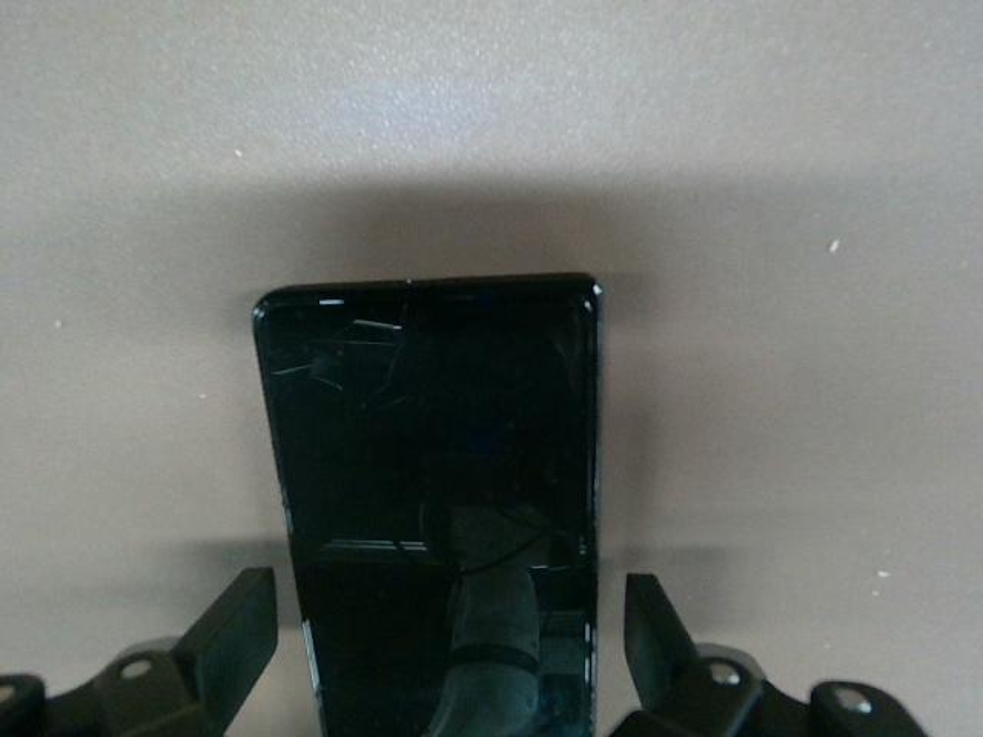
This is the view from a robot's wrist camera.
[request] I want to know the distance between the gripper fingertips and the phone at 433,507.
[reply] 4.5 centimetres
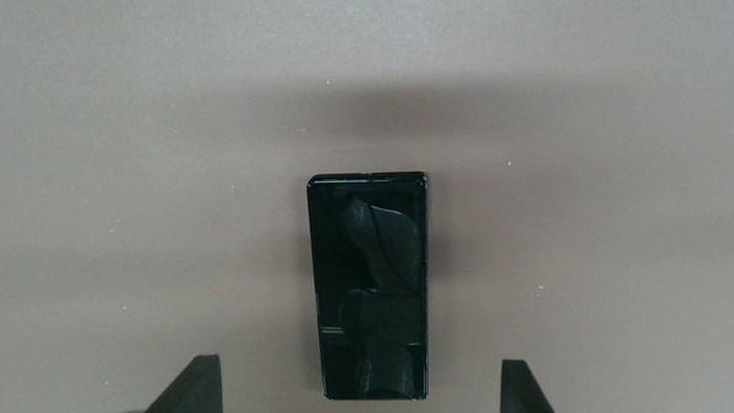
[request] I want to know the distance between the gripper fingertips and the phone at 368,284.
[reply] 13.3 centimetres
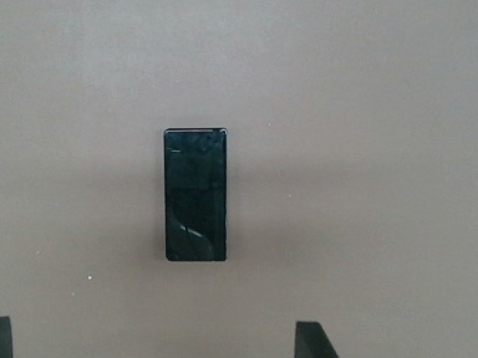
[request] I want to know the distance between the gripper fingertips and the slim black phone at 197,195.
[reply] 39.2 centimetres
